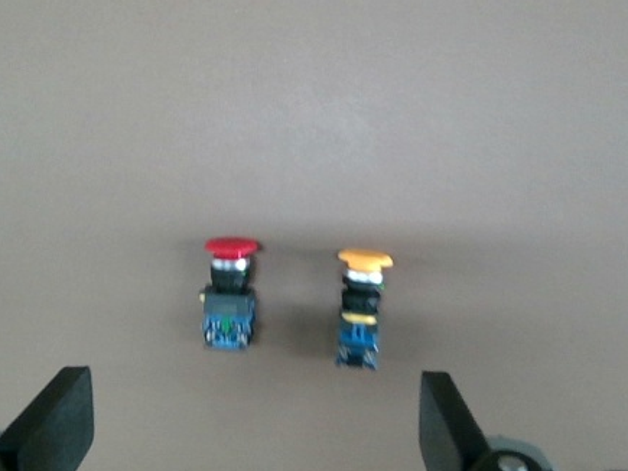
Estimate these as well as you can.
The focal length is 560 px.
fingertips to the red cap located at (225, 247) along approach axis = 0.239 meters.
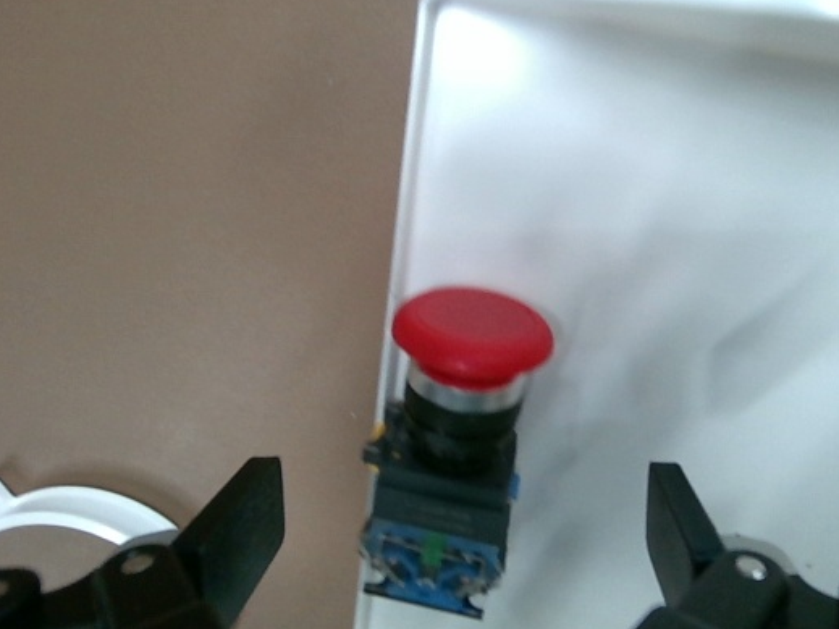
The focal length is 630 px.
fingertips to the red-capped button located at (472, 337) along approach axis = 0.041 meters.
